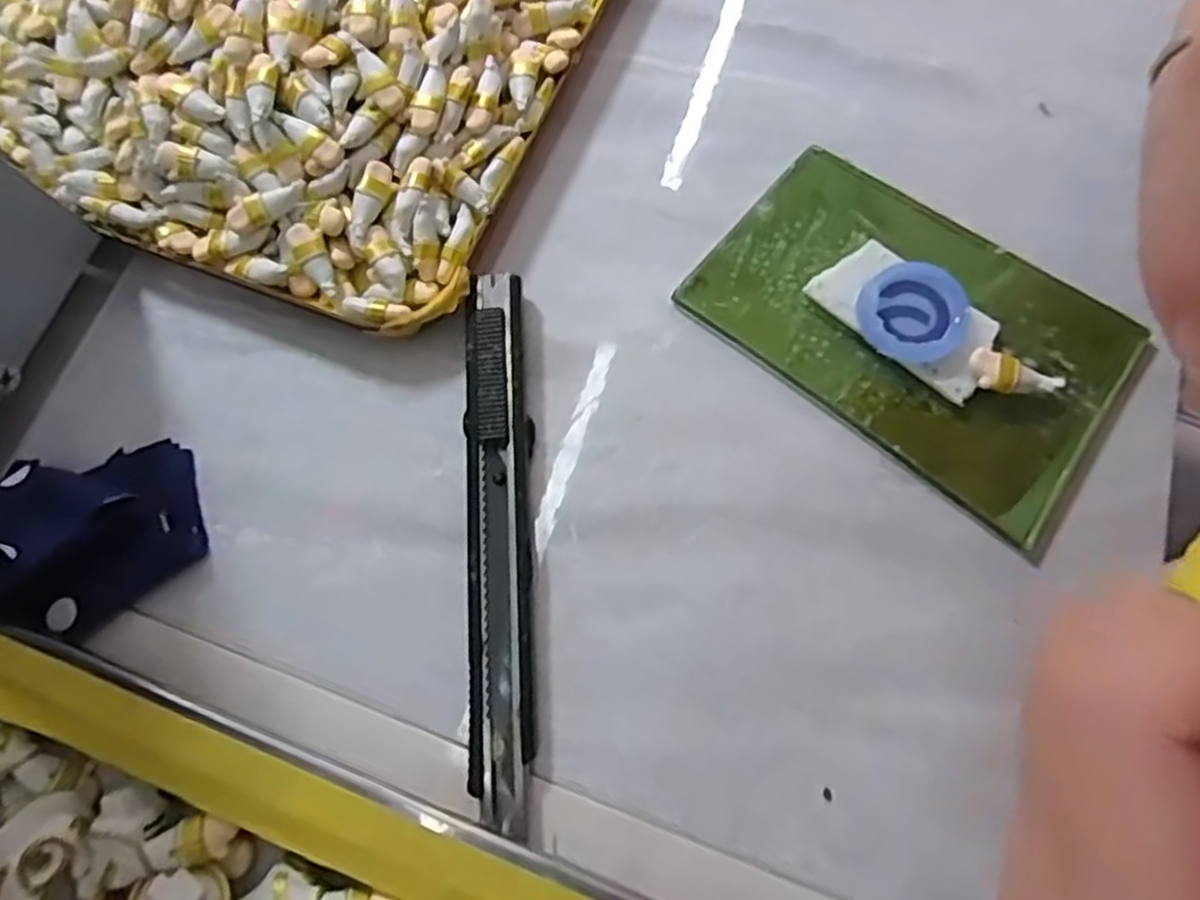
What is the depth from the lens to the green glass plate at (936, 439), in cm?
19.8
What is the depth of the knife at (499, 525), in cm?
18.5
